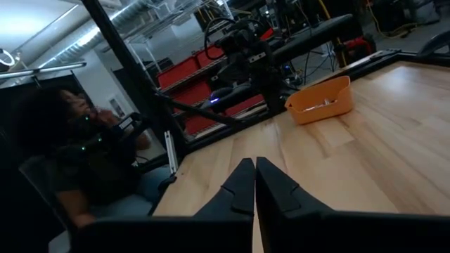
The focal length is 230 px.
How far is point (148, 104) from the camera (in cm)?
75.2
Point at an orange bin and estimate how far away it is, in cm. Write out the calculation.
Position in the image: (322, 106)
Opposite edges: (289, 111), (350, 92)
Size in pixels = sqrt((350 - 289)^2 + (111 - 92)^2) = 64 px
Actual size ≈ 14.0 cm
Distance = focal length * actual size / size in pixels = 230 * 14.0 / 64 = 50.3 cm
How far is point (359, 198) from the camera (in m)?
0.30
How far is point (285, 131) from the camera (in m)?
0.59
